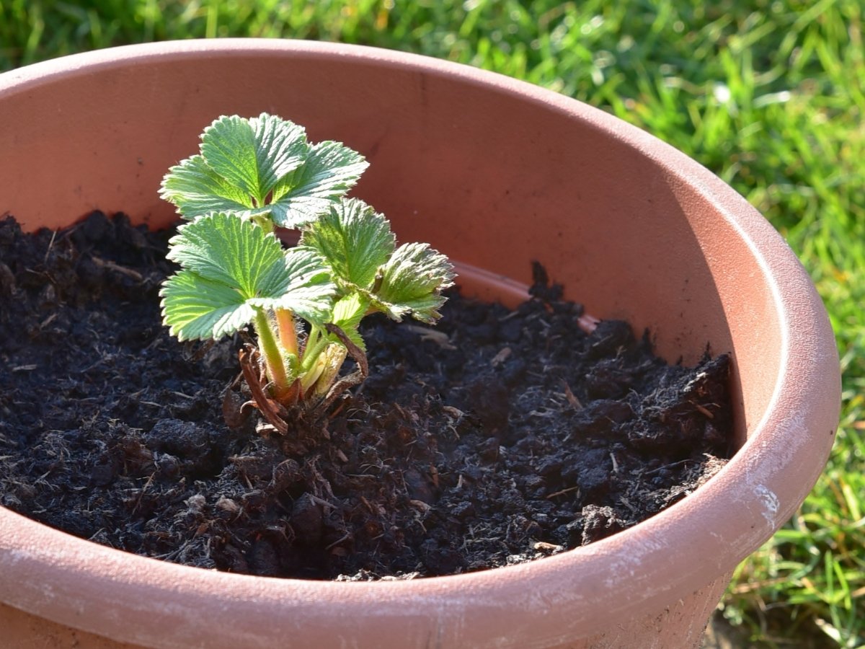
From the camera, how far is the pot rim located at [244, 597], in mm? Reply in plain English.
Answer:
The pot rim located at [244, 597] sits 499 millimetres from the camera.
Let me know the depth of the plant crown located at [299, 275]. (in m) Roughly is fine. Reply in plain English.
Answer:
The plant crown located at [299, 275] sits 0.57 metres from the camera.
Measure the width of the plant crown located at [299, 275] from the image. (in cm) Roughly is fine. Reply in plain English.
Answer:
The width of the plant crown located at [299, 275] is 10 centimetres.
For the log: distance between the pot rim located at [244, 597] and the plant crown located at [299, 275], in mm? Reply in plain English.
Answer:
The distance separating the pot rim located at [244, 597] and the plant crown located at [299, 275] is roughly 121 millimetres.
